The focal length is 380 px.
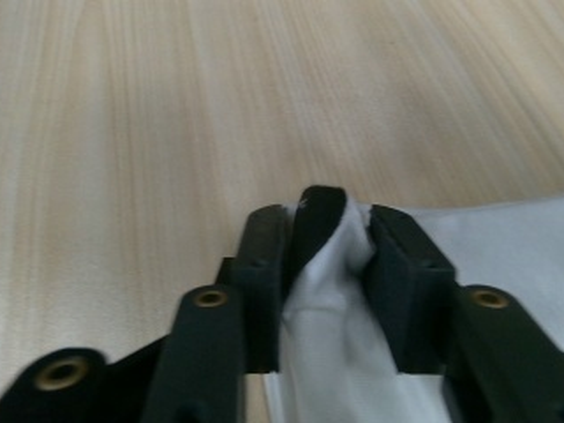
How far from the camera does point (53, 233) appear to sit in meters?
0.12

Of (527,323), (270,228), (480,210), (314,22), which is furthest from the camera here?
(314,22)

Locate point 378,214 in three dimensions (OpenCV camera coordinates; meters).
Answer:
(0.023, 0.001, 0.093)

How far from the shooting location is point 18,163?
0.13 meters

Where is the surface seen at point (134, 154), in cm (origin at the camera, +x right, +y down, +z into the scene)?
(-4.9, -1.9, 12.9)

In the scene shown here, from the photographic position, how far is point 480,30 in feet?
0.53

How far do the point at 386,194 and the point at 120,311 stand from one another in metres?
0.09

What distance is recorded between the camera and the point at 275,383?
0.261ft

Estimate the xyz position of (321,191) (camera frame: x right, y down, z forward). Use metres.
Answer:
(0.010, -0.005, 0.097)

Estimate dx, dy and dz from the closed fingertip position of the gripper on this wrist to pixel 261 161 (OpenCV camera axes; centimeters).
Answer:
(-1.8, -2.3, 1.6)

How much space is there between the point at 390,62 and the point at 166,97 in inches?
3.46

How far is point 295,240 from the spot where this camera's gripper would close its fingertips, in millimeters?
22

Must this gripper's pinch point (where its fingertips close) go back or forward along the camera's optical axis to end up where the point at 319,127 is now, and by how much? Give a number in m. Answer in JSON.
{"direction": "forward", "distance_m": 0.024}

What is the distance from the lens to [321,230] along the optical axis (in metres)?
0.09

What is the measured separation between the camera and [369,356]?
82mm

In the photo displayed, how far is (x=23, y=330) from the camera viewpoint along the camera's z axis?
10.3 centimetres

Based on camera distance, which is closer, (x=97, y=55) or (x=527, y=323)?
(x=527, y=323)

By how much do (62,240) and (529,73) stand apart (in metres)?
0.18

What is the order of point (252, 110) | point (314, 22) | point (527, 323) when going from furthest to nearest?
point (314, 22) → point (252, 110) → point (527, 323)

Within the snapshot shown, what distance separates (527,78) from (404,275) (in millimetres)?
126

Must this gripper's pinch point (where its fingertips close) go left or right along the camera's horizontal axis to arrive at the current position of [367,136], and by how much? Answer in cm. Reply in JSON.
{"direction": "right", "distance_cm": 1.9}

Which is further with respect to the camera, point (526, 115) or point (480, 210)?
point (526, 115)

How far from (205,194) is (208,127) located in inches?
1.06

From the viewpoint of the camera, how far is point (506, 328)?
59mm

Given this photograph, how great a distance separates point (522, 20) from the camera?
16.5cm

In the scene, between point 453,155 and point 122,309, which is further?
point 453,155

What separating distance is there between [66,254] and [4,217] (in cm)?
2.5
